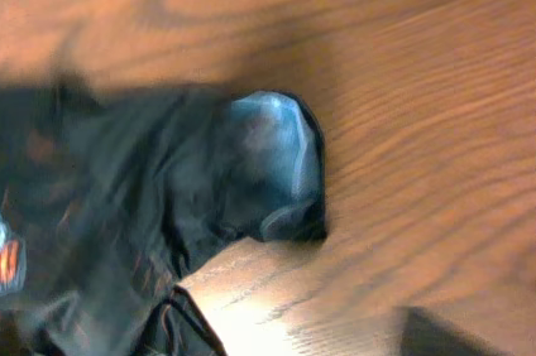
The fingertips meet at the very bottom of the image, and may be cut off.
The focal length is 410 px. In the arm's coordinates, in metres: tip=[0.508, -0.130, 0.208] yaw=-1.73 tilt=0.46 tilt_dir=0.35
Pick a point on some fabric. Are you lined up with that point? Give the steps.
Fabric: at (68, 196)
Spot straight below the gripper: (276, 231)
Error right in the picture ≈ -0.170 m
Error up in the picture ≈ 0.022 m
Picture right, in the arm's axes = (cos(yaw), sin(yaw)) = (cos(-1.73), sin(-1.73)) = (-0.159, -0.987)
Picture up, in the arm's axes = (-sin(yaw), cos(yaw)) = (0.987, -0.159)
Move = error right × picture right + error up × picture up = -0.170 × (-0.159, -0.987) + 0.022 × (0.987, -0.159) = (0.049, 0.164) m
Target = tip + move = (0.508, -0.130) + (0.049, 0.164) = (0.557, 0.034) m
Distance to move = √(0.049² + 0.164²) = 0.171 m
Lined up (within 0.02 m)? 0.171 ≥ 0.02, so no
